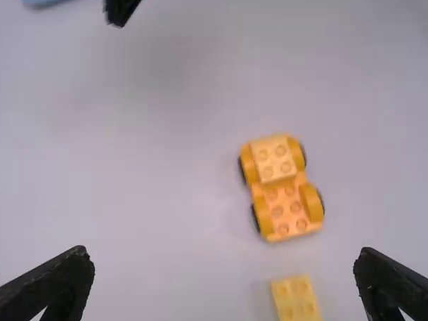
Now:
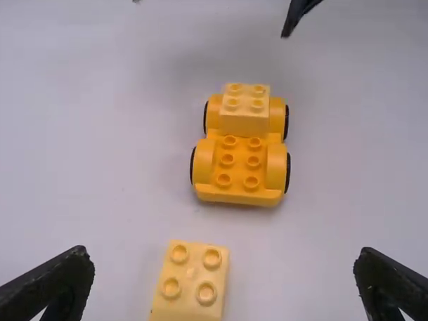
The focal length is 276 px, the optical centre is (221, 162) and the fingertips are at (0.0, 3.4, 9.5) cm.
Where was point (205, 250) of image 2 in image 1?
[297, 284]
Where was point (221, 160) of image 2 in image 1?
[275, 212]
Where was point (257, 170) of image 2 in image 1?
[300, 210]
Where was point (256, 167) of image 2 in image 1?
[299, 209]
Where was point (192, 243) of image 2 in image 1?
[286, 282]
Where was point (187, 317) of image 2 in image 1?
out of view
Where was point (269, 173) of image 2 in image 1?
[311, 211]
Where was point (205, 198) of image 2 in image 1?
[273, 242]
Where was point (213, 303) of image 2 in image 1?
[313, 314]
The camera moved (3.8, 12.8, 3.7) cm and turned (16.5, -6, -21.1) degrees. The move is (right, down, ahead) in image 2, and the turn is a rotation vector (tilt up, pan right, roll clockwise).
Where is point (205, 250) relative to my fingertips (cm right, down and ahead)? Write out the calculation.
Same point in image 1: (297, 284)
Lens distortion: small
With the camera's turn undone = (297, 284) rotated by (-16.5, 6, 21.1) degrees = (270, 433)
Shift in y = 433 - 250 = 183 px
Pixels from centre = 433 - 162 = 271 px
Depth = (focal length * move down - pixels from centre * move ahead) / shift = (276 * 12.8 - 271 * 3.7) / 183 = (3532.8 - 1002.7) / 183 = 2530.1 / 183 = 13.8 cm
Right of the camera = (x - centre x) * depth / focal length = (205 - 221) * 13.8 / 276 = -0.8 cm
Down from the camera = (y - centre y) * depth / focal length = (250 - 162) * 13.8 / 276 = 4.4 cm
From the fingertips = (right, down, depth) - fingertips = (-0.8, 4.4, 13.8) - (0.0, 3.4, 9.5) = (-0.8, 1.0, 4.3) cm
Between the fingers? no
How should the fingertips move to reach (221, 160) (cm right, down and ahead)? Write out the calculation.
Same point in image 1: (275, 212)
Lens distortion: small
With the camera's turn undone = (275, 212) rotated by (-16.5, 6, 21.1) degrees = (272, 327)
Shift in y = 327 - 160 = 167 px
Pixels from centre = 327 - 162 = 165 px
Depth = (focal length * move down - pixels from centre * move ahead) / shift = (276 * 12.8 - 165 * 3.7) / 167 = (3532.8 - 610.5) / 167 = 2922.3 / 167 = 17.5 cm
Right of the camera = (x - centre x) * depth / focal length = (221 - 221) * 17.5 / 276 = 0.0 cm
Down from the camera = (y - centre y) * depth / focal length = (160 - 162) * 17.5 / 276 = -0.1 cm
From the fingertips = (right, down, depth) - fingertips = (0.0, -0.1, 17.5) - (0.0, 3.4, 9.5) = (0.0, -3.5, 8.0) cm
Between the fingers? no
